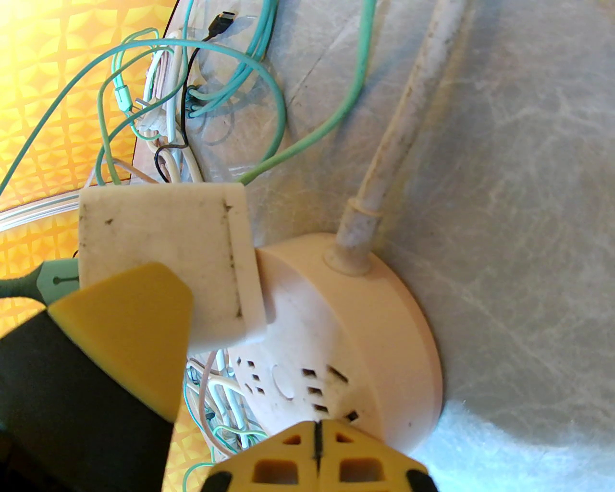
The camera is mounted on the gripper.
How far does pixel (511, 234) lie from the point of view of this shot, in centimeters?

6.4 cm

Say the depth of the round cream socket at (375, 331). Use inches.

3.1 in

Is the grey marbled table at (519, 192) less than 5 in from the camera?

Yes

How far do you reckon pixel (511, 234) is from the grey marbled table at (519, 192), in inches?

0.4 in

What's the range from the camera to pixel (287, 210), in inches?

5.4 in

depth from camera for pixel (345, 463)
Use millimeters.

67 mm

